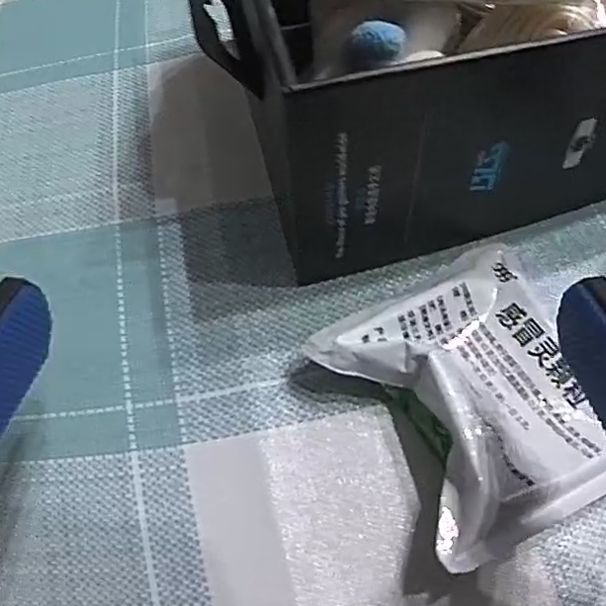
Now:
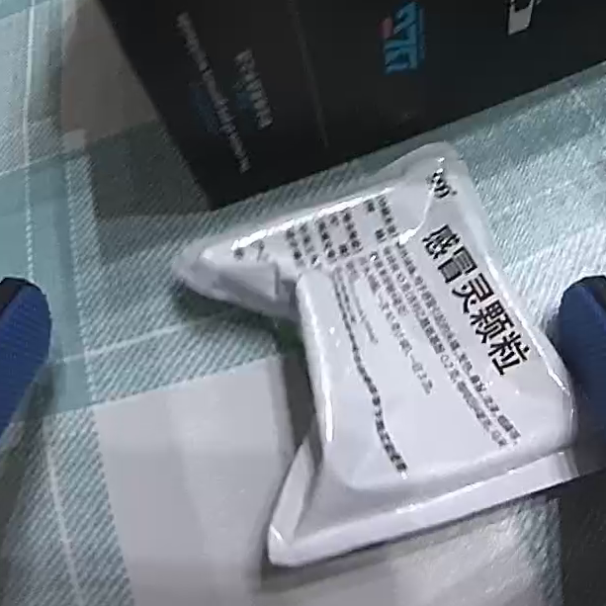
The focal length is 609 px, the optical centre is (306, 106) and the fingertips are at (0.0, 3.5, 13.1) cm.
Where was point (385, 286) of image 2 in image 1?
[474, 354]
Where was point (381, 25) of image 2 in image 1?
[476, 156]
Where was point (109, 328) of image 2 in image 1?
[201, 379]
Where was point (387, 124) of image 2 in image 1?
[458, 228]
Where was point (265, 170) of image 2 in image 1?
[355, 257]
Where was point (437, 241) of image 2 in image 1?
[508, 316]
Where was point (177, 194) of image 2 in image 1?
[270, 268]
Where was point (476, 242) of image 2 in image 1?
[539, 313]
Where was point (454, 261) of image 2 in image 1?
[524, 330]
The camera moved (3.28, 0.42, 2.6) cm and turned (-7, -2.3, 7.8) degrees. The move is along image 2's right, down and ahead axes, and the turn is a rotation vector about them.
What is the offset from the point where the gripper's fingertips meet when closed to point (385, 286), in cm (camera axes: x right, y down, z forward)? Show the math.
Same point in image 1: (474, 354)
Lens distortion: too large to triangulate
Depth ≈ 11.8 cm
Right of the camera = (x − centre x) × depth ÷ focal length = (385 − 306) × 11.8 ÷ 609 = 1.5 cm
Down from the camera = (y − centre y) × depth ÷ focal length = (286 − 106) × 11.8 ÷ 609 = 3.5 cm
Offset = (right, down, depth) − fingertips = (1.5, 3.5, 11.8) − (0.0, 3.5, 13.1) = (1.5, 0.0, -1.3) cm
Would closing now pinch that exact spot? yes
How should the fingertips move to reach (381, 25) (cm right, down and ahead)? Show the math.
Same point in image 1: (476, 156)
Lens distortion: small
With the camera's turn undone = (476, 156) rotated by (7, 2.3, -7.8) degrees = (503, 56)
Parallax in x = 503 − 381 = 122 px
Pixels from centre = 503 − 306 = 197 px
Depth = (focal length × move right − pixels from centre × move ahead) ÷ parallax = (609 × 3.28 − 197 × 2.6) ÷ 122 = (1997.52 − 512.2) ÷ 122 = 1485.32 ÷ 122 = 12.2 cm
Right of the camera = (x − centre x) × depth ÷ focal length = (381 − 306) × 12.2 ÷ 609 = 1.5 cm
Down from the camera = (y − centre y) × depth ÷ focal length = (25 − 106) × 12.2 ÷ 609 = -1.6 cm
Offset = (right, down, depth) − fingertips = (1.5, -1.6, 12.2) − (0.0, 3.5, 13.1) = (1.5, -5.1, -0.9) cm
Would closing now pinch that exact spot? no
